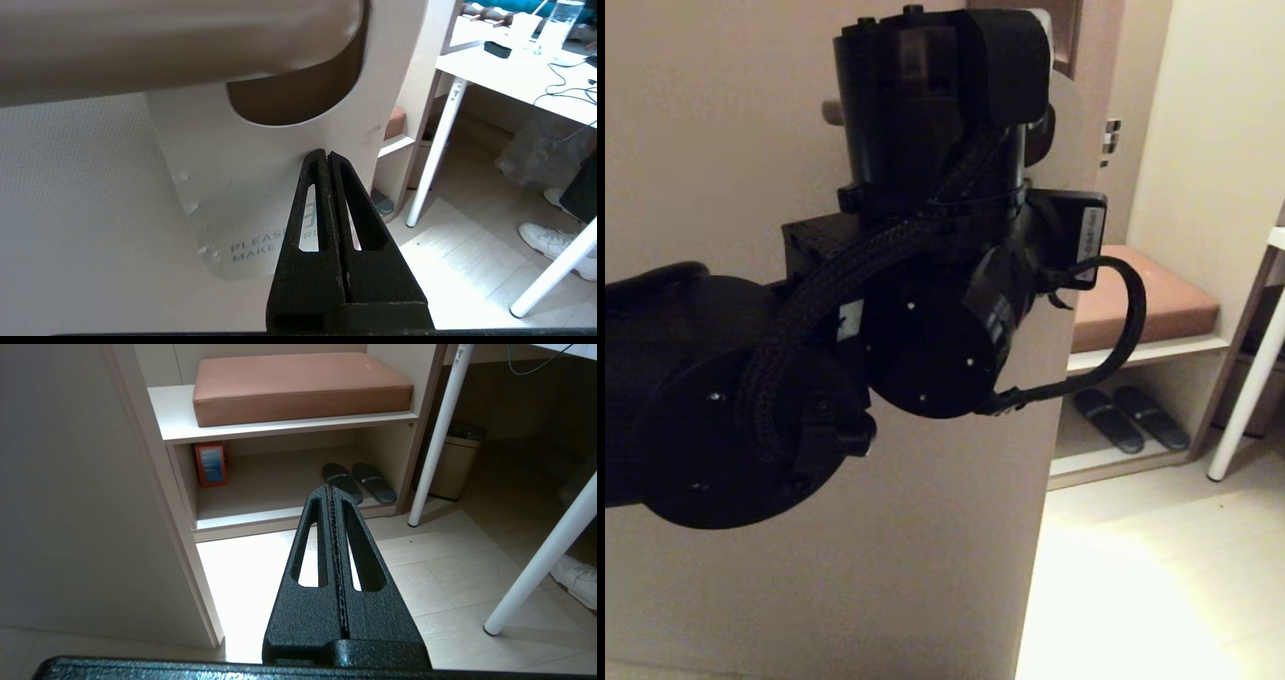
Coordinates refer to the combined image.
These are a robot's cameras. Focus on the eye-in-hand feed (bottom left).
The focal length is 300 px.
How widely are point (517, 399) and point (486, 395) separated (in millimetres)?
223

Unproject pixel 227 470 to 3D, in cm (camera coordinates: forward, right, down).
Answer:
(141.0, -33.2, -19.3)

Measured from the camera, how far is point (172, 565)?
23.69 inches

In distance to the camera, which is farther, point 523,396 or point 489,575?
point 523,396

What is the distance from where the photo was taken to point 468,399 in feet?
5.45

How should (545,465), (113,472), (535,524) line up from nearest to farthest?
(113,472), (535,524), (545,465)

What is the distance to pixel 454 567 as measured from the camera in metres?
1.06

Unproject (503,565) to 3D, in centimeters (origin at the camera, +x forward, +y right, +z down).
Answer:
(106.3, 72.6, 18.8)

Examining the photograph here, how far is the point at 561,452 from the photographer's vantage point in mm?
1631

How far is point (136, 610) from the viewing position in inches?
29.22

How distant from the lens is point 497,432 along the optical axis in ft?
6.07

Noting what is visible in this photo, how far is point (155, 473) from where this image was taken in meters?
0.47

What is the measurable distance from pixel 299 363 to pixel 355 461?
525mm

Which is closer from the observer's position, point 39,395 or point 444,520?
point 39,395

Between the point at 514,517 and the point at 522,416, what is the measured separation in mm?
935

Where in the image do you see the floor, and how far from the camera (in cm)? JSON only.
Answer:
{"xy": [419, 569], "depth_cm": 105.6}

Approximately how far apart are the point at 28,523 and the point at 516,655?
121.5 centimetres

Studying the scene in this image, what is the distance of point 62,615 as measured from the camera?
2.622 feet
